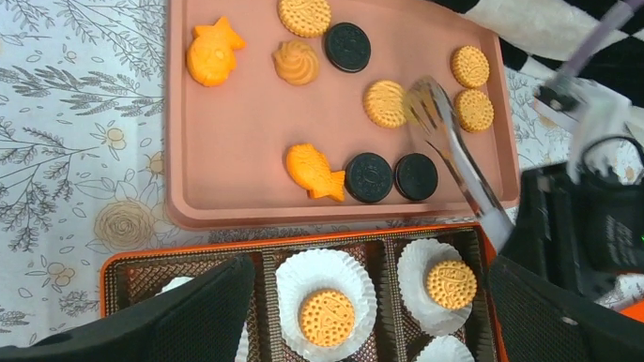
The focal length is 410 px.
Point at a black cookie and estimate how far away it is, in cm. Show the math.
Location: (347, 43)
Opposite edges: (347, 22), (347, 71)
Apparent span = 71 - 22 = 49 px
Actual span: about 4.8 cm
Distance from the camera = focal length * actual span / apparent span = 410 * 4.8 / 49 = 40.2 cm
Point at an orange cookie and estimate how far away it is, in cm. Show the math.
Location: (328, 310)
Opposite edges: (327, 290), (327, 346)
Apparent span = 346 - 290 = 56 px
Actual span: about 4.8 cm
Distance from the camera = focal length * actual span / apparent span = 410 * 4.8 / 56 = 35.1 cm
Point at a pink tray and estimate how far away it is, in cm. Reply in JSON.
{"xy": [239, 120], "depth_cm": 34.0}
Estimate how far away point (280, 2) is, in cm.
35.9
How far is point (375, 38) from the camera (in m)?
0.407
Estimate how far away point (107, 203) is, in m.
0.303
